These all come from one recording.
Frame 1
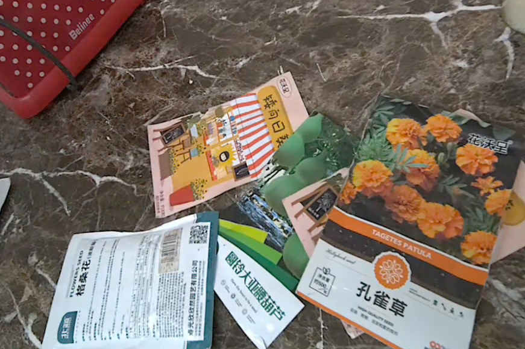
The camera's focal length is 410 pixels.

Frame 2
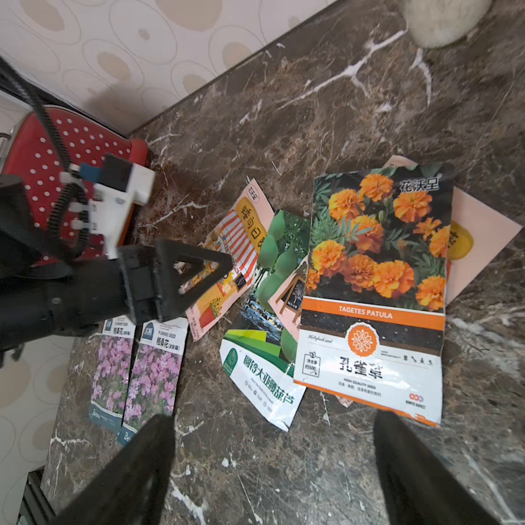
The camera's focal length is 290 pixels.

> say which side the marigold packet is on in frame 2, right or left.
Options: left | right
right
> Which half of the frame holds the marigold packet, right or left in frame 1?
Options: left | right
right
